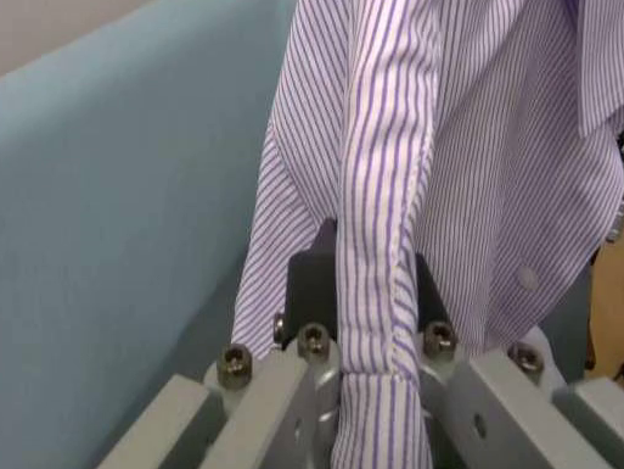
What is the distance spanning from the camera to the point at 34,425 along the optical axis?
493mm

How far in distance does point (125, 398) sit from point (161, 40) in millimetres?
414

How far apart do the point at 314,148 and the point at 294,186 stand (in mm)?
15

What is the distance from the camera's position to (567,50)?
0.594 ft

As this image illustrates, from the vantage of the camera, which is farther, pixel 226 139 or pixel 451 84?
pixel 226 139

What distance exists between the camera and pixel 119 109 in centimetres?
53.7

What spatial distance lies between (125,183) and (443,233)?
496mm

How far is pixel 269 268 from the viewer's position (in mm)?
163

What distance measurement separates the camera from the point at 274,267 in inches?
6.39

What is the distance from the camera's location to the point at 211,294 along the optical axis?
0.74 m

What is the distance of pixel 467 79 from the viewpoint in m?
0.16

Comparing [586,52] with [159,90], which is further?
[159,90]

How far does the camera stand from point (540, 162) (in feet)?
0.63

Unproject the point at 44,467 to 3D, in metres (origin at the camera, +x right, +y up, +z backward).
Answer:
(-0.353, -0.230, -0.511)

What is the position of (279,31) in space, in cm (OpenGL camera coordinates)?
(-6.6, 30.5, -80.1)

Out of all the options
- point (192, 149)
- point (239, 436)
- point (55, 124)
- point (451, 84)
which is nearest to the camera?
point (239, 436)

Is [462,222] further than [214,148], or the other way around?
[214,148]

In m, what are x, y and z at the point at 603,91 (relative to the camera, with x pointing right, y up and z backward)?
(0.132, 0.048, -0.179)

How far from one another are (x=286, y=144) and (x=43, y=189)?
0.44 metres

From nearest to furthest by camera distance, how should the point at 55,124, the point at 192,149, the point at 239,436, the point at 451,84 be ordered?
the point at 239,436, the point at 451,84, the point at 55,124, the point at 192,149

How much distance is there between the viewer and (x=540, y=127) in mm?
188

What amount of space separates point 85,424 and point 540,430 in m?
0.63

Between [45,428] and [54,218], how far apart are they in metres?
0.21
